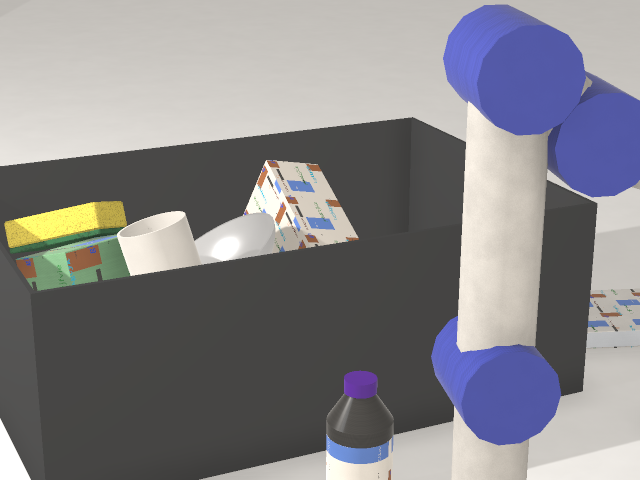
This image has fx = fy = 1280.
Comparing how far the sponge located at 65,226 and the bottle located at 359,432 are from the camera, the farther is the sponge.
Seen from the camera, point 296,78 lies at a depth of 2.90 meters.
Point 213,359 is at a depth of 1.21 meters.
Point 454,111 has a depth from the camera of 2.62 meters.
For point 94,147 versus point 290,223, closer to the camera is point 290,223.
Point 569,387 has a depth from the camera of 1.42 meters.
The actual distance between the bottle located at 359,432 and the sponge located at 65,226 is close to 0.44 meters.
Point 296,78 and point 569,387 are 1.61 meters apart.
